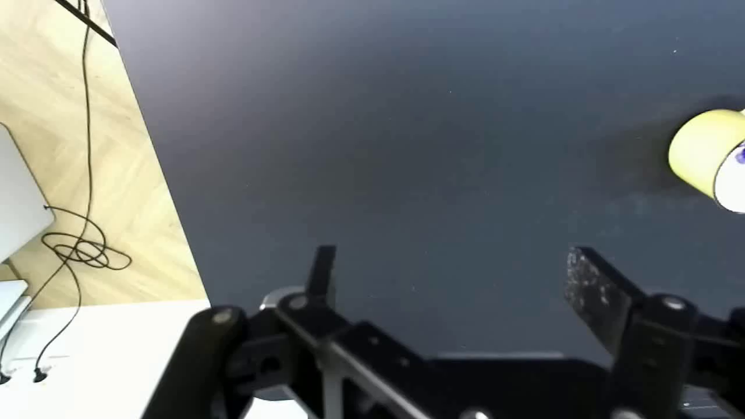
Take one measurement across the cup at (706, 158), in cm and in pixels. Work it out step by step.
Real size ≈ 9.6 cm
Edge pixels: (706, 112), (706, 195)
Size in pixels = 195 - 112 = 83 px
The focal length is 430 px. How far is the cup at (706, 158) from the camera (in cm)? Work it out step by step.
Distance = focal length · real size / size in pixels = 430 · 9.6 / 83 = 49.7 cm
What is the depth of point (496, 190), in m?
0.527
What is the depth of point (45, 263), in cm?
161.6
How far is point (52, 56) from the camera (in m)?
1.274
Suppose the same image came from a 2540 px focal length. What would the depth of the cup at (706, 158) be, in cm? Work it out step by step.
Distance = focal length · real size / size in pixels = 2540 · 9.6 / 83 = 293.8 cm
